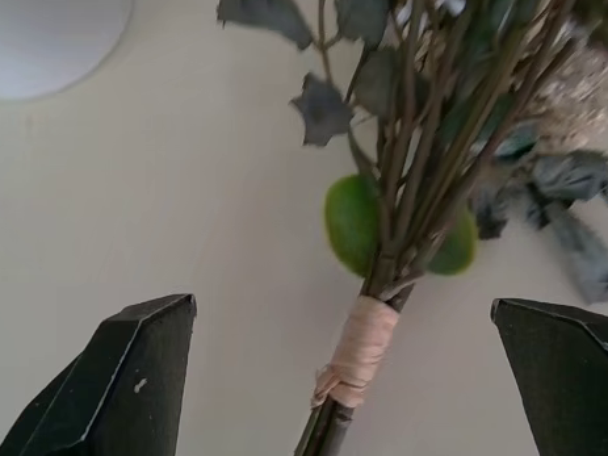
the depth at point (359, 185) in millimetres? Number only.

142

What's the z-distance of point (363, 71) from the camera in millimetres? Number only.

138

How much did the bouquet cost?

The photo doesn't show a price, so I can't tell.

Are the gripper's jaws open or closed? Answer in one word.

Open

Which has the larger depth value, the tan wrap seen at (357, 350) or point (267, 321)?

point (267, 321)

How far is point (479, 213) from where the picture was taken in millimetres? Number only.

164

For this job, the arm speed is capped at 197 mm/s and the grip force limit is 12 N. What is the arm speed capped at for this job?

197 mm/s

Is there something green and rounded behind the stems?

Yes, green rounded shapes can be seen behind the stems.

